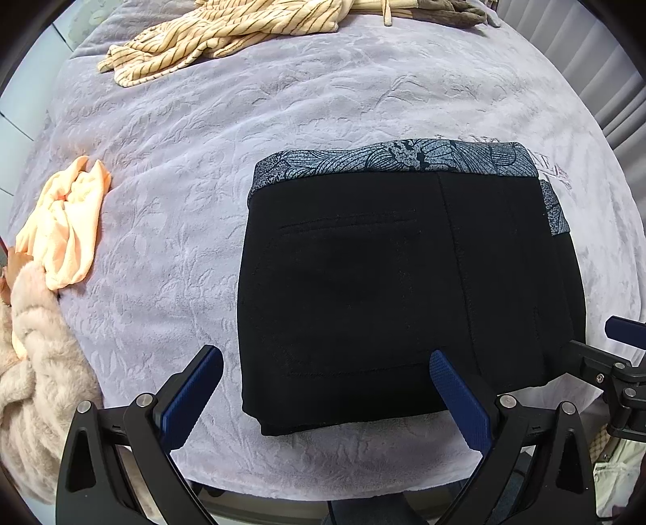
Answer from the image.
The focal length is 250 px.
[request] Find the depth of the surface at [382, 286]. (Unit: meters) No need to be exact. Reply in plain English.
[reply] About 0.13 meters.
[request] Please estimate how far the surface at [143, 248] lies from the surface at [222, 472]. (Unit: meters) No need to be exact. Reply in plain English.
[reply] Looks like 0.27 meters.
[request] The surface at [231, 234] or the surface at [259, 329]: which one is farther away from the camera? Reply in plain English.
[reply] That would be the surface at [231, 234].
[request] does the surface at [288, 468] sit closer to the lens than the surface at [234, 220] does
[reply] yes
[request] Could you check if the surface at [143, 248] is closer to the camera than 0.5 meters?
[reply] yes
